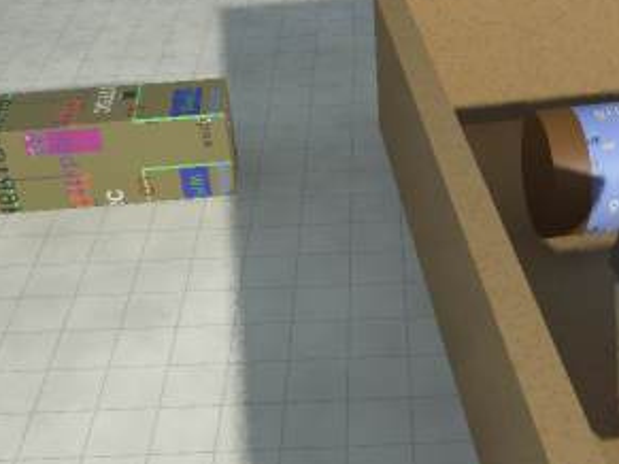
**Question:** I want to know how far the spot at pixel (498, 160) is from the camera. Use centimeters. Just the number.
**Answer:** 49.0

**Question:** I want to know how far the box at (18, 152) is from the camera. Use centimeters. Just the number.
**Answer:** 47.0

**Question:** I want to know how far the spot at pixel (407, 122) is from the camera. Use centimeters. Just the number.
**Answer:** 42.1

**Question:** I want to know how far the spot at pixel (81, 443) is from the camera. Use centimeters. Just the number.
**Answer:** 36.3

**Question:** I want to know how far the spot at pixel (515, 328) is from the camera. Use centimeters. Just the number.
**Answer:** 28.0

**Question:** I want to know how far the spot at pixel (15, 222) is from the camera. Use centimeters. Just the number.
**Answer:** 48.3

